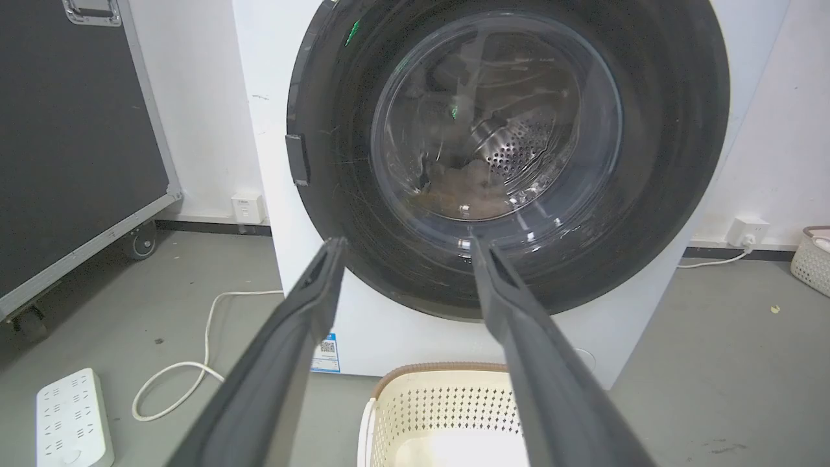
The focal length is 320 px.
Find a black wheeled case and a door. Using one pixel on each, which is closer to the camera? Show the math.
Black wheeled case: at (64, 130), depth: about 69.1 cm
Door: at (661, 161), depth: about 35.7 cm
Depths: 35.7 < 69.1
Closer: door
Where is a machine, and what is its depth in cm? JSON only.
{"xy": [265, 130], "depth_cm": 40.3}
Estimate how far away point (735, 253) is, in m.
1.04
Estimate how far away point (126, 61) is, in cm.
82.7
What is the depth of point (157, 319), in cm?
78.9
